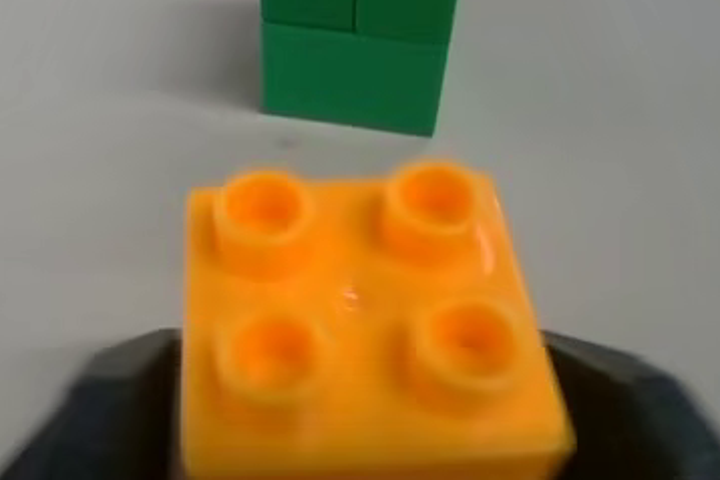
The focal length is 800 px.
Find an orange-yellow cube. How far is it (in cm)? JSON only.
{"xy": [375, 424], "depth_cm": 7.0}
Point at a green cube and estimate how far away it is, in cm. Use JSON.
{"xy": [324, 75], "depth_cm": 12.8}
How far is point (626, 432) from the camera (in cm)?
7.8
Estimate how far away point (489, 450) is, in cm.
6.9
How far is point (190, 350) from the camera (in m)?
0.076
